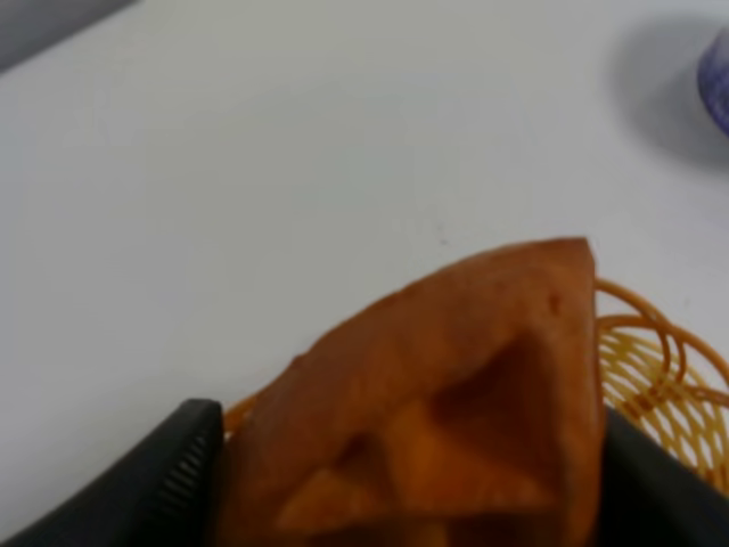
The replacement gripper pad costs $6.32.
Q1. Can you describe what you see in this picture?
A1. A blurry orange-brown object is between dark gripper fingers, with a yellow-orange woven item behind it on a pale surface and part of a blue-purple object at the upper right.

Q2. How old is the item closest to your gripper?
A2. I can't tell its age from a photo.

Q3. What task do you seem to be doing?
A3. Picking up or placing an item

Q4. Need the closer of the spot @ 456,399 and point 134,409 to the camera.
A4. The spot @ 456,399.

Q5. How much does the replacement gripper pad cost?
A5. $6.32

